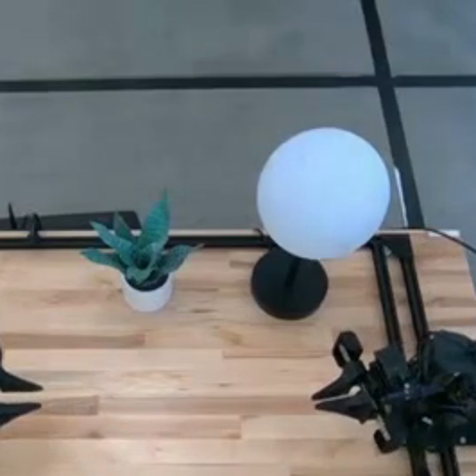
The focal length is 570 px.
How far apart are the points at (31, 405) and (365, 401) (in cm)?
49.8
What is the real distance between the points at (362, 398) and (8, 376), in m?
0.535
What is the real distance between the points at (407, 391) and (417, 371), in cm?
6.8
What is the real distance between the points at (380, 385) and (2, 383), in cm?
57.2
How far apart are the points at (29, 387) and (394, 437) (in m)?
0.541
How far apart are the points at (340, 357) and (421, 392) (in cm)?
13.3
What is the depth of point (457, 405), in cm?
88.9
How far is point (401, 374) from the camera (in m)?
0.784
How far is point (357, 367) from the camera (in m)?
0.862
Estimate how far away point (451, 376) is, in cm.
80.0
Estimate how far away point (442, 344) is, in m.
0.786
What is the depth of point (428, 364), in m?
0.811
